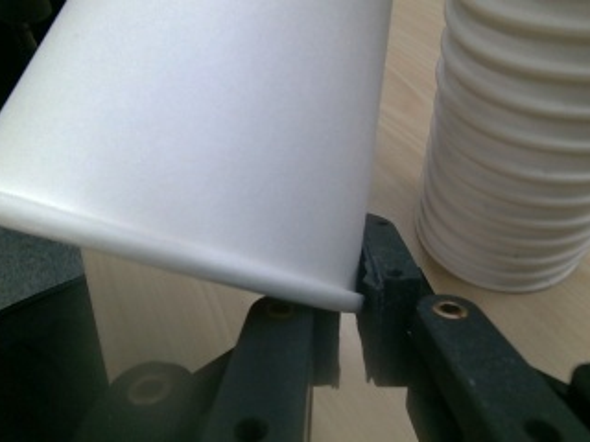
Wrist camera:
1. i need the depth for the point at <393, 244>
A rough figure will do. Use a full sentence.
Along the camera's viewing axis, the point at <393, 244> is 9 centimeters out.
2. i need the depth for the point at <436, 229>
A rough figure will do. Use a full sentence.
Along the camera's viewing axis, the point at <436, 229> is 20 centimeters out.
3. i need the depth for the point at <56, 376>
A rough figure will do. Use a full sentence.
Along the camera's viewing axis, the point at <56, 376> is 33 centimeters out.
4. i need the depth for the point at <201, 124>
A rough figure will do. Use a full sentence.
Along the camera's viewing axis, the point at <201, 124> is 7 centimeters out.
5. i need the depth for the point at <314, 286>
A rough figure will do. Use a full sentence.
Along the camera's viewing axis, the point at <314, 286> is 7 centimeters out.
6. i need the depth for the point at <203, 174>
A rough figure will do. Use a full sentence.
Along the camera's viewing axis, the point at <203, 174> is 7 centimeters out.
